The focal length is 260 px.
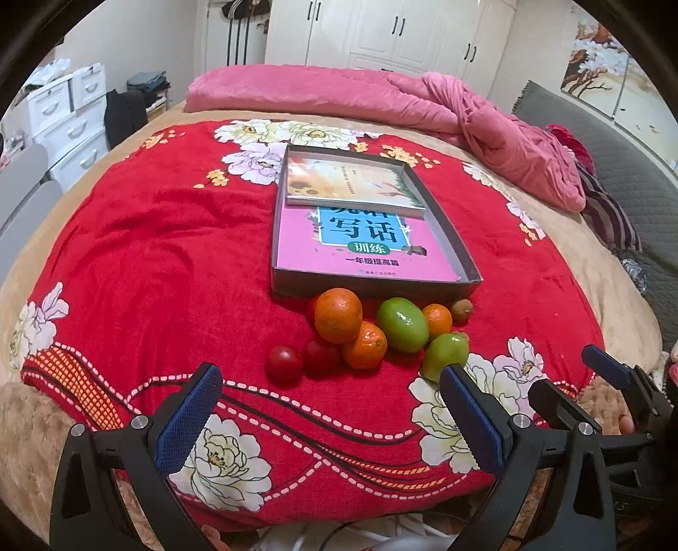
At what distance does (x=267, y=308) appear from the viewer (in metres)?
0.227

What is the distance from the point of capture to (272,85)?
608 millimetres

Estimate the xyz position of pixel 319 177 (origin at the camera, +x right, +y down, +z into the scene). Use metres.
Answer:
(-0.022, -0.170, 0.371)

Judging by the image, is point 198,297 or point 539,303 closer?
point 198,297

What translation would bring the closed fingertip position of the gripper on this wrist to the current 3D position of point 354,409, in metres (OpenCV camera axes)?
(0.016, 0.060, 0.061)

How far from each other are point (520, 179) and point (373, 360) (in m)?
0.791

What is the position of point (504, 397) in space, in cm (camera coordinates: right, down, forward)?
(17.3, 11.0, 20.9)

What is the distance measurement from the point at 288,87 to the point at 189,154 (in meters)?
0.461

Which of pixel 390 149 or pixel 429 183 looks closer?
pixel 429 183

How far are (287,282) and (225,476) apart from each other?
17.3 cm

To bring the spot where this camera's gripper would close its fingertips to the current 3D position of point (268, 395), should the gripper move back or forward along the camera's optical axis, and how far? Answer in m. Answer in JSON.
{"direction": "forward", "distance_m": 0.054}

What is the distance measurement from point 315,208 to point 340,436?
26.8cm

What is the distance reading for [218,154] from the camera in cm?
38.0

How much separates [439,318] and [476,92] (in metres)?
3.201

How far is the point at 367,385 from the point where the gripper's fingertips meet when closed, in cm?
9.3

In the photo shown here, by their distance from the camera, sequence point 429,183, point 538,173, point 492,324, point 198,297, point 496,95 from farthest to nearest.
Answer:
point 496,95
point 538,173
point 429,183
point 492,324
point 198,297

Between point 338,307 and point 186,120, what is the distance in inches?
29.28

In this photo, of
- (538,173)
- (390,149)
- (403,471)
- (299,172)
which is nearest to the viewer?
(403,471)

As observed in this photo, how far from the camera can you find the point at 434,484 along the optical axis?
0.556 ft

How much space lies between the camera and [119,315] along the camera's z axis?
0.184m

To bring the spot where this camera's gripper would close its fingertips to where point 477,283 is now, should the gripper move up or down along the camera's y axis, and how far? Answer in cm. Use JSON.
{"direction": "up", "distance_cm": 4.1}

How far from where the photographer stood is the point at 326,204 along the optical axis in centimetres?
33.3

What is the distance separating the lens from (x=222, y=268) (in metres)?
0.243

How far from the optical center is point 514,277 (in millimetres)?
322

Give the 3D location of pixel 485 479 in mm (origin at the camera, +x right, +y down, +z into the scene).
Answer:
(150, 187, 174)

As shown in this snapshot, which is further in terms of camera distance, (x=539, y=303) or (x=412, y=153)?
(x=412, y=153)

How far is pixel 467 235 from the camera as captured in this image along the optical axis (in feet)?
1.184
